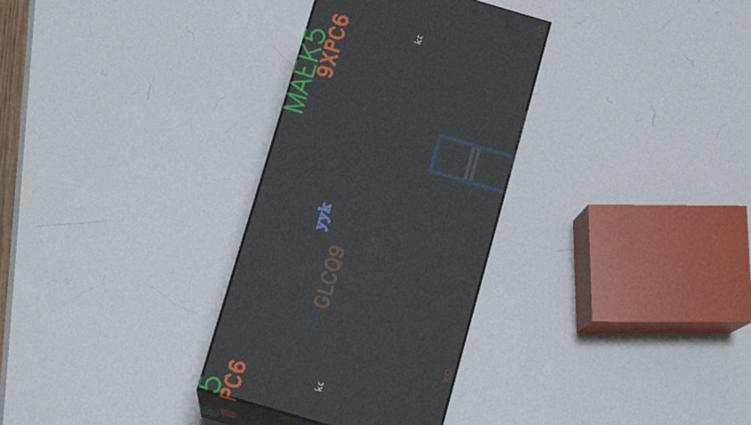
From where the picture was taken, the spot at pixel (507, 38) is about 47.9 cm away.
The z-distance from the camera to the spot at pixel (389, 45) is 47.5 cm.
Measured in 3D, the distance from the block seen at (661, 268) to the spot at pixel (443, 243) is 9.0 cm.
The spot at pixel (443, 243) is at a depth of 46.6 cm.
The block seen at (661, 268) appears at a camera distance of 52.4 cm.
The 3D distance between the spot at pixel (507, 38) and the spot at pixel (383, 309) comes to 8.2 cm.
The spot at pixel (556, 134) and the spot at pixel (383, 309) differ in depth, and the closer of them is the spot at pixel (383, 309).
